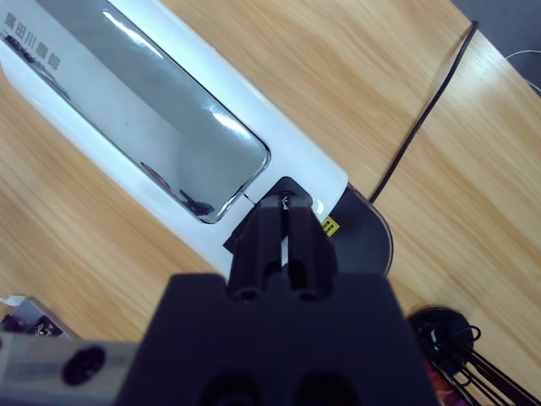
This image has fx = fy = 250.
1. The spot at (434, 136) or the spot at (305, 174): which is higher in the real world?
the spot at (305, 174)
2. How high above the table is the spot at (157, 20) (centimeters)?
20.7 cm
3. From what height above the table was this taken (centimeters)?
33.9 cm
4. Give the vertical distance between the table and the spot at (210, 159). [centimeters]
21.6 cm
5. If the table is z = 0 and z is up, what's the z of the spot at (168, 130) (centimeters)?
21.6 cm
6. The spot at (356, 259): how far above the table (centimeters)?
16.5 cm
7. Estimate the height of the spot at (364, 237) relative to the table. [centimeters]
16.5 cm
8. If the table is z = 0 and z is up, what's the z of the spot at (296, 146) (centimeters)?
20.7 cm
